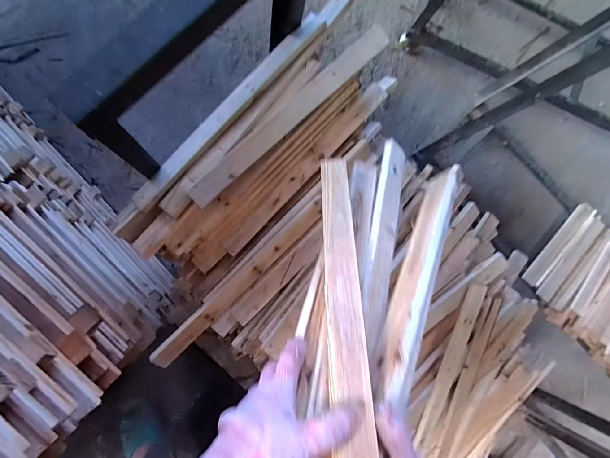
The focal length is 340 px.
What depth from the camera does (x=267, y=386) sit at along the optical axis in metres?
0.354

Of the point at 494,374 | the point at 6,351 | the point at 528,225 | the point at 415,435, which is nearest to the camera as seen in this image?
the point at 6,351

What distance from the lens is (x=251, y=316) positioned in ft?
2.356

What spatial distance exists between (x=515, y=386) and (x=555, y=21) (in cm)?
179.5

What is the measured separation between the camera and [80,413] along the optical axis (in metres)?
0.442

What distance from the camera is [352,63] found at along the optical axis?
2.226ft

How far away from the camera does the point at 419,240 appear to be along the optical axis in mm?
499

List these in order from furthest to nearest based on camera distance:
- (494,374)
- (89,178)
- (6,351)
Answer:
(89,178), (494,374), (6,351)

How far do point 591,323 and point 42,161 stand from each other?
217.5 cm

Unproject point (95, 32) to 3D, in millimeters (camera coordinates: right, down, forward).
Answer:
(-1001, -937, 1561)

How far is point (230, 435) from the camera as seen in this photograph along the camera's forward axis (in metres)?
0.304

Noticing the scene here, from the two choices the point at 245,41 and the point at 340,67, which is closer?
the point at 340,67

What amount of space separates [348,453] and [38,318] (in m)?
0.466

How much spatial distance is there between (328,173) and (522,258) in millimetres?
761

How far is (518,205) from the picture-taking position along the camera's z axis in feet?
5.826

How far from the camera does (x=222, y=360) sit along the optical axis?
91.2cm

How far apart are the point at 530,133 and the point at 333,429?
2008 mm

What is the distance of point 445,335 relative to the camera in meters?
0.863

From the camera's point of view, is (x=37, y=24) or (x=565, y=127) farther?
(x=565, y=127)

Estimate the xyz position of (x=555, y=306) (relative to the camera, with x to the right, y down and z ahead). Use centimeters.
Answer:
(111.1, 34.6, 163.6)

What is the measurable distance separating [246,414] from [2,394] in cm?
23.9

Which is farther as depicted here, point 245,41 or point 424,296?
point 245,41

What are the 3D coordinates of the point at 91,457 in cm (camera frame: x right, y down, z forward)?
(-52.8, 56.4, 80.7)
